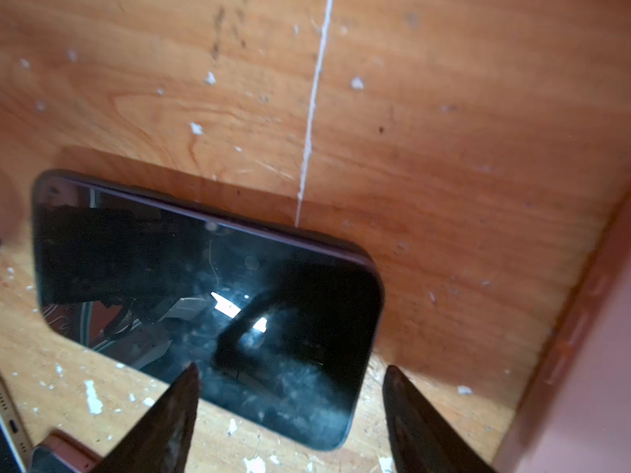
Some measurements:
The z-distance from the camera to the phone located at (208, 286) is 100 millimeters.
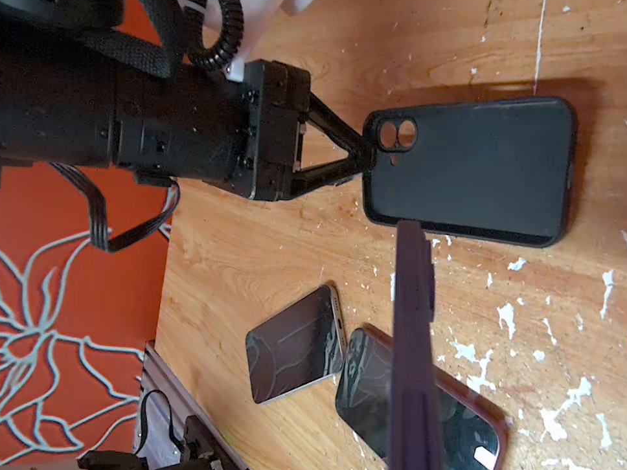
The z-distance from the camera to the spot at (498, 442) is 220 millimeters.
